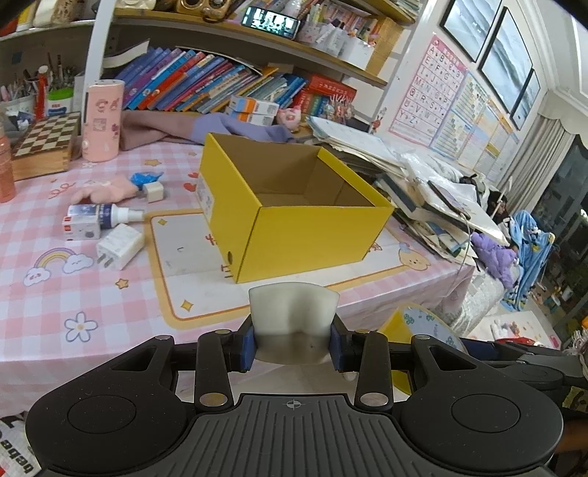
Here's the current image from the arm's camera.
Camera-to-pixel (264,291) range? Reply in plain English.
It's about 13.3 centimeters away.

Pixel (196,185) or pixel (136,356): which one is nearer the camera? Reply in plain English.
Should be pixel (136,356).

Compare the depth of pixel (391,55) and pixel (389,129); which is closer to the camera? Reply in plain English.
Pixel (391,55) is closer to the camera.

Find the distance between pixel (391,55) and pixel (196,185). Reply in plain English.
Close to 87.3 centimeters.

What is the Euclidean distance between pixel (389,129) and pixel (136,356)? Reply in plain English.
Estimated: 160.3 centimeters.

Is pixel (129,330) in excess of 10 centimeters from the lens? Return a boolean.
True

